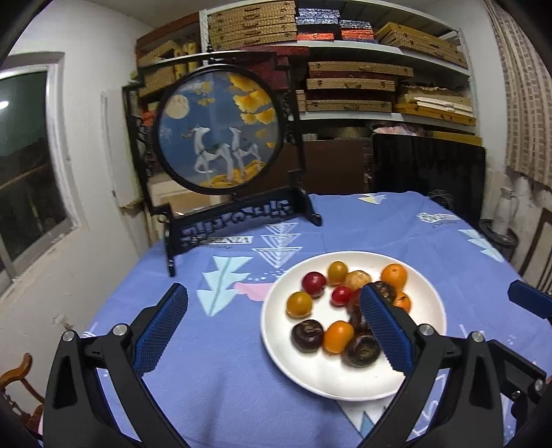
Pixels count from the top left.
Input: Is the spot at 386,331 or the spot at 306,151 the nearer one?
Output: The spot at 386,331.
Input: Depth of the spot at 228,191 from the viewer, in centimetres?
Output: ~47.5 cm.
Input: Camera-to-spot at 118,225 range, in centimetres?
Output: ~112.4 cm.
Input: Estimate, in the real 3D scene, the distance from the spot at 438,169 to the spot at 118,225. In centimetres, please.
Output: ~205.1 cm.
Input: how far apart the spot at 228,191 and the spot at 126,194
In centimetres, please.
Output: ~114.9 cm.
